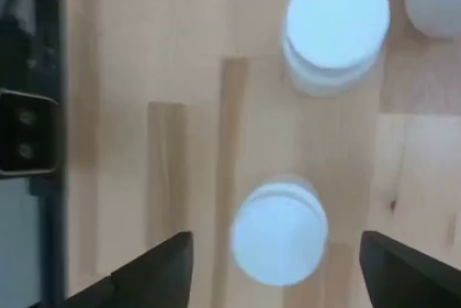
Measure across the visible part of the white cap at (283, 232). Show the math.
True size ≈ 3.4 cm
Opposite edges: (234, 223), (323, 241)
Size in pixels = sqrt((323 - 234)^2 + (241 - 223)^2) = 91 px
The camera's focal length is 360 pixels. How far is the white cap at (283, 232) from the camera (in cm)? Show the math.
Distance = focal length * true size / size in pixels = 360 * 3.4 / 91 = 13.5 cm
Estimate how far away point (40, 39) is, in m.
0.21
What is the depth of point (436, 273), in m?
0.07
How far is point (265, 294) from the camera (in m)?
0.21
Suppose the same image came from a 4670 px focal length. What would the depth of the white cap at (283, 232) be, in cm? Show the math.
Distance = focal length * true size / size in pixels = 4670 * 3.4 / 91 = 174.5 cm
